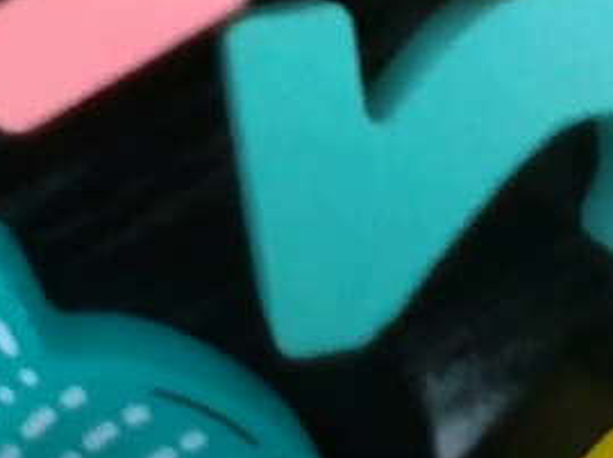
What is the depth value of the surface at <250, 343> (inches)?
Approximately 4.5in.

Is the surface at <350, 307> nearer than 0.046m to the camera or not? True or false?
false

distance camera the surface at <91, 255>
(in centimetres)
I'd say 11.0cm.

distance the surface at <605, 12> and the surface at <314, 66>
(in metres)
roughly 0.021m

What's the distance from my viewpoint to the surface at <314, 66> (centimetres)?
Roughly 9.9cm.

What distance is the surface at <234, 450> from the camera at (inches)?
Its depth is about 4.1in.

